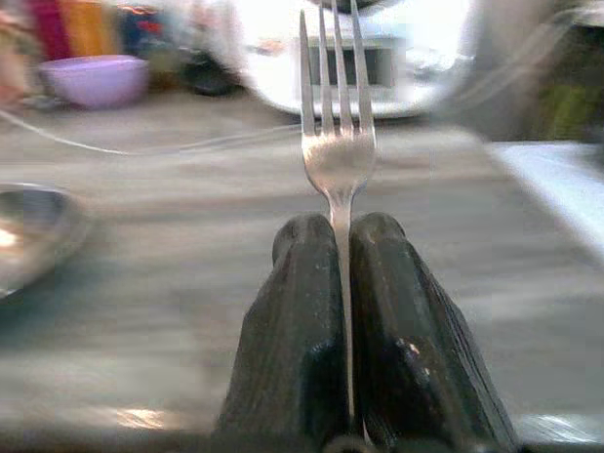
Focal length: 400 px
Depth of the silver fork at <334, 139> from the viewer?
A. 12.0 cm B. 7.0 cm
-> A
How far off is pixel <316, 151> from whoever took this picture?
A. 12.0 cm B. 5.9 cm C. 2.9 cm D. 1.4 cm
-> A
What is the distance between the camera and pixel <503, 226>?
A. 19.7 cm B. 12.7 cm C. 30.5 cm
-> C
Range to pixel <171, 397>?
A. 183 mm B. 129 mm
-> A
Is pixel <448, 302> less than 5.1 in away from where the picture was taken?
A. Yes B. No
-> A
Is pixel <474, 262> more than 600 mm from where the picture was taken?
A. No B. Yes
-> A
